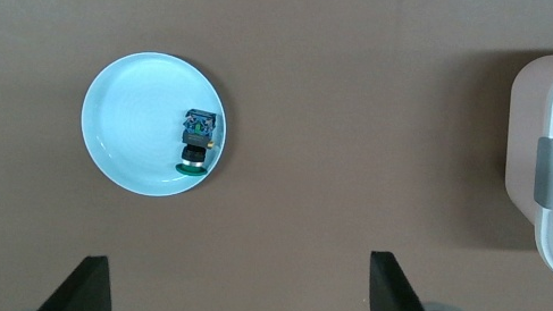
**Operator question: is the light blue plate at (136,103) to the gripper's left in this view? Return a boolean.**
True

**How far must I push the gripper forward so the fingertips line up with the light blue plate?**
40.5 cm

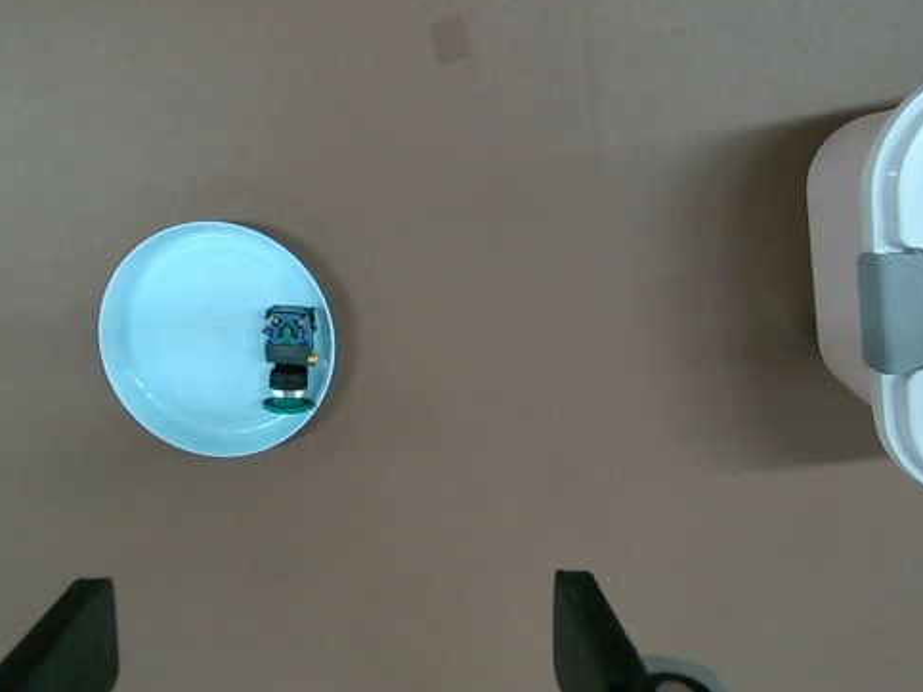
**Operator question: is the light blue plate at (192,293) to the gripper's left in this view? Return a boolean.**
True

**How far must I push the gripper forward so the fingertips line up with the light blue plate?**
41.6 cm

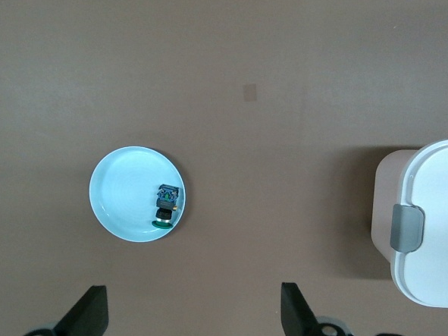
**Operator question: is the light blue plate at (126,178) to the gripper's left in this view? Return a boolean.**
True

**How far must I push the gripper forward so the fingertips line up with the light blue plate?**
40.5 cm

